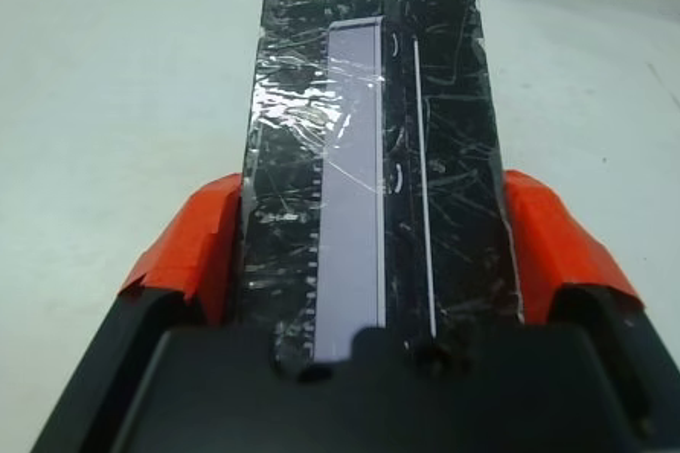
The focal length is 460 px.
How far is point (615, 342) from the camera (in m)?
0.072
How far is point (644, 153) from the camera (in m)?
0.213
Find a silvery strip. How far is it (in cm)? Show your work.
Position in the image: (356, 148)
Edges: (322, 188), (383, 190)
Size in the image = √((383 − 322)² + (190 − 188)²) = 61 px
Real size ≈ 1.5 cm
Depth = focal length × real size / size in the image = 460 × 1.5 / 61 = 11.3 cm
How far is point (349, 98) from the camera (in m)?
0.123
